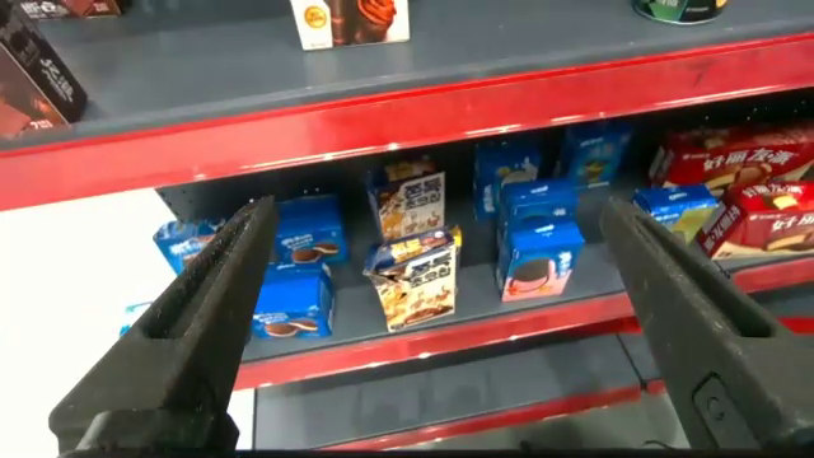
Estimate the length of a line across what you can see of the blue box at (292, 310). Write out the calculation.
Actual span ~ 10.3 cm
Endpoints: (292, 265), (292, 336)
Span in the image = 336 - 265 = 71 px
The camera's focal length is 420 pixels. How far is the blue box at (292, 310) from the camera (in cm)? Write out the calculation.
Depth = focal length * actual span / span in the image = 420 * 10.3 / 71 = 60.9 cm
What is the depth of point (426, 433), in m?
0.923
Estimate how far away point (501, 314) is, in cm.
62.5
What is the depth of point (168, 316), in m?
0.083
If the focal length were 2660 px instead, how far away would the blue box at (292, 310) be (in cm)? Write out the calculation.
Depth = focal length * actual span / span in the image = 2660 * 10.3 / 71 = 385.9 cm
